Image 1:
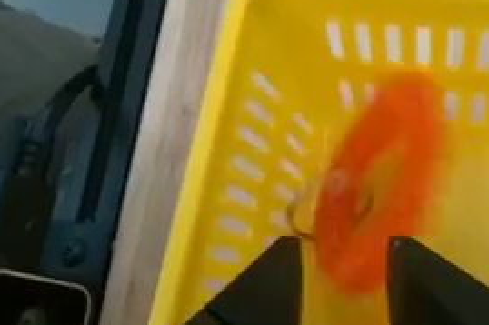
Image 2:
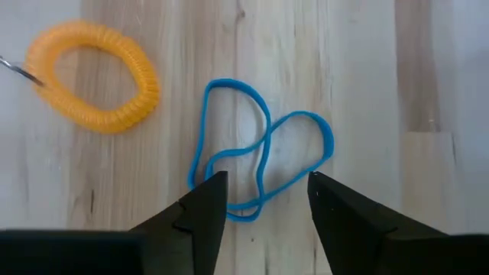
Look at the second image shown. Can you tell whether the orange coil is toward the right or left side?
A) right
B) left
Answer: B
